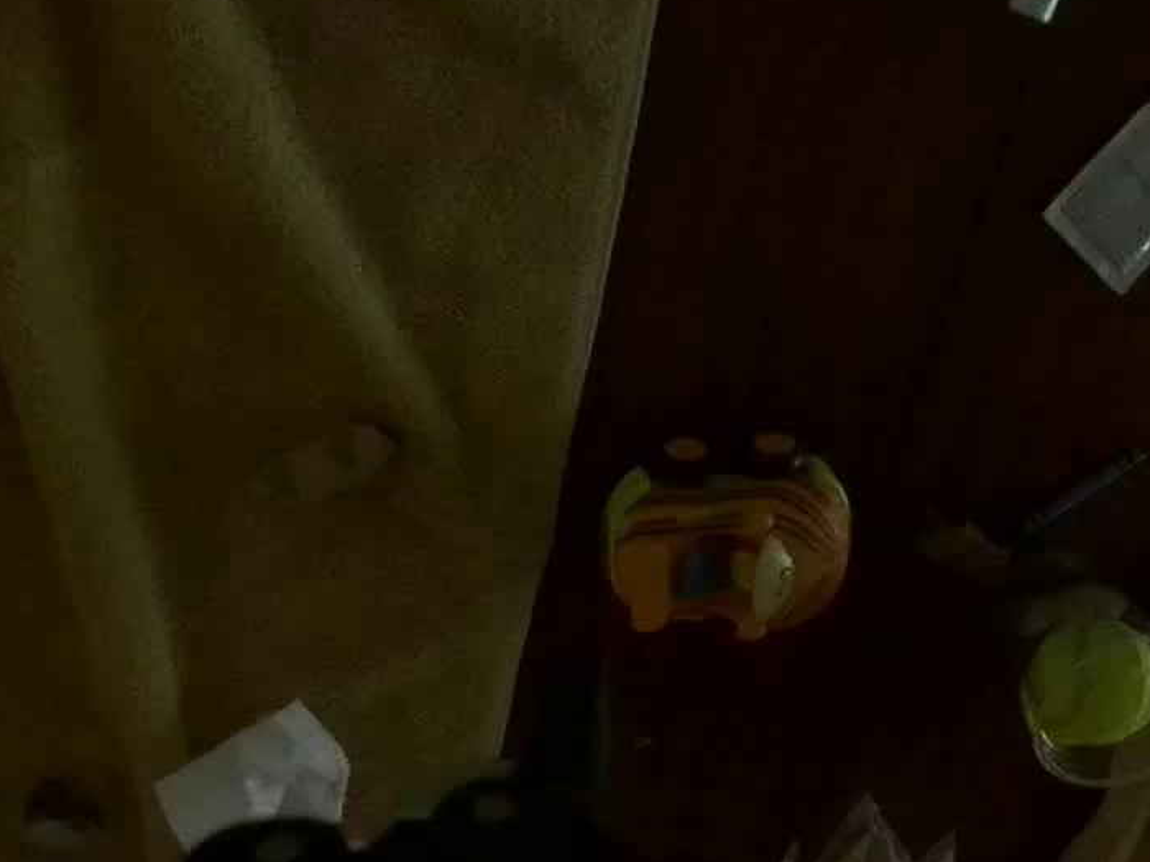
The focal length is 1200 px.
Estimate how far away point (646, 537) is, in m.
0.55
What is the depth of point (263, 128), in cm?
46.9
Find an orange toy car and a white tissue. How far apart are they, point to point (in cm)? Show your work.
Orange toy car: at (728, 541), depth ≈ 56.3 cm
White tissue: at (276, 770), depth ≈ 60.2 cm
Offset in the image plane ≈ 25.3 cm
Depth offset = 60.2 - 56.3 = 3.9 cm
Straight-line distance = √(offset in the image plane² + depth offset²) = √(25.3² + 3.9²) = 25.6 cm
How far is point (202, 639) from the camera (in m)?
0.59
